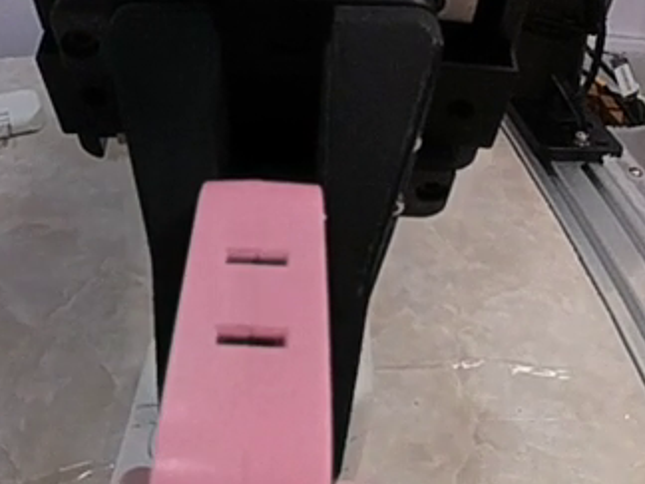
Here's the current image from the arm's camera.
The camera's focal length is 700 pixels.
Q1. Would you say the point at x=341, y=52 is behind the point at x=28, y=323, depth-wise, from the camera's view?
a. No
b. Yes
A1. a

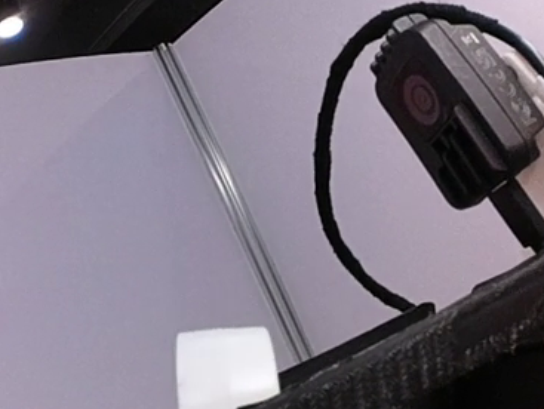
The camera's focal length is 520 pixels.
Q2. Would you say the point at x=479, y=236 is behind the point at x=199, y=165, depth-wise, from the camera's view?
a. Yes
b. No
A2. b

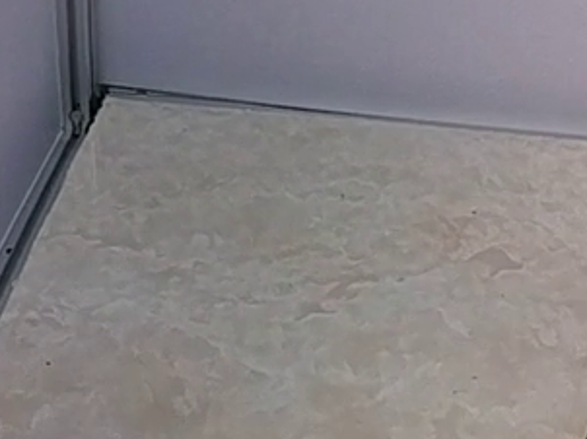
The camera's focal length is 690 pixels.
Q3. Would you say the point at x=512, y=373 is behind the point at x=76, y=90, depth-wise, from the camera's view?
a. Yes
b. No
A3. b

